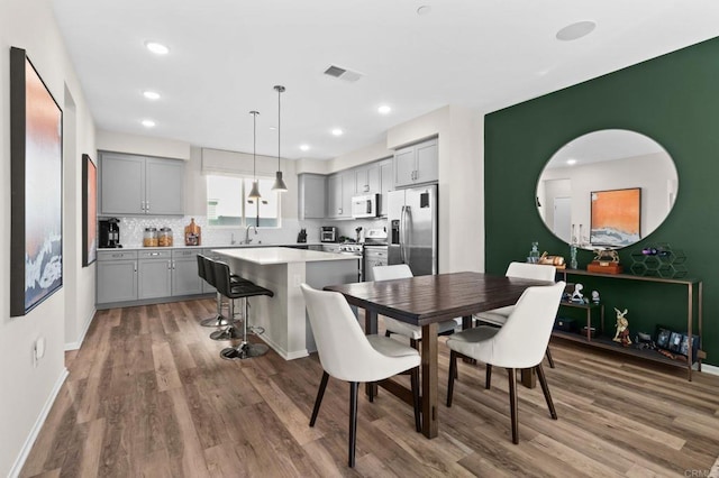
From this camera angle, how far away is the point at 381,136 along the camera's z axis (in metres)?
5.63

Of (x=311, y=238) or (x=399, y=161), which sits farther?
(x=311, y=238)

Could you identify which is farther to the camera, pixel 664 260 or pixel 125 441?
pixel 664 260

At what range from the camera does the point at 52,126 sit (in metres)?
2.24

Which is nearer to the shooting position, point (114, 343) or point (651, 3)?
point (651, 3)

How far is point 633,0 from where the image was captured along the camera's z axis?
2.37 metres

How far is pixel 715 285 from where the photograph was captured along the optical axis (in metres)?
2.89

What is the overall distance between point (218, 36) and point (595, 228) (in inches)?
151

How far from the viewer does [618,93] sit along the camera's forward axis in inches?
135

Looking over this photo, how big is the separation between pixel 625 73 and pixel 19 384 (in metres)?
5.05

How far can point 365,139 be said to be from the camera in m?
5.86

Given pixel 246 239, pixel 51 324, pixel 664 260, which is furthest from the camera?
pixel 246 239

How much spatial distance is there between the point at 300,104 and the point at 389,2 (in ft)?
6.88

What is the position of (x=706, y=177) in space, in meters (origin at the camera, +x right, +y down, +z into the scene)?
(2.85, -0.50, 2.93)

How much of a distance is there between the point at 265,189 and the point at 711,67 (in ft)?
21.0

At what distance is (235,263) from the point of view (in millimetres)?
4703

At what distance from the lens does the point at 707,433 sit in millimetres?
2041

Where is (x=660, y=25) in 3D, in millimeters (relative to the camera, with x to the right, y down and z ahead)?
(2235, -1591, 2650)

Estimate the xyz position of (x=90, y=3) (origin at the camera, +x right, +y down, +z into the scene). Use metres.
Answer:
(-1.81, -1.58, 2.39)

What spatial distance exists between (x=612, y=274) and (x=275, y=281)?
313 cm

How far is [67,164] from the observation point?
3.36 metres

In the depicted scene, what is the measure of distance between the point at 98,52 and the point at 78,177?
1.22m

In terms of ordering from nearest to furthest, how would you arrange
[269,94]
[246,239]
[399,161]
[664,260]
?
[664,260] < [269,94] < [399,161] < [246,239]
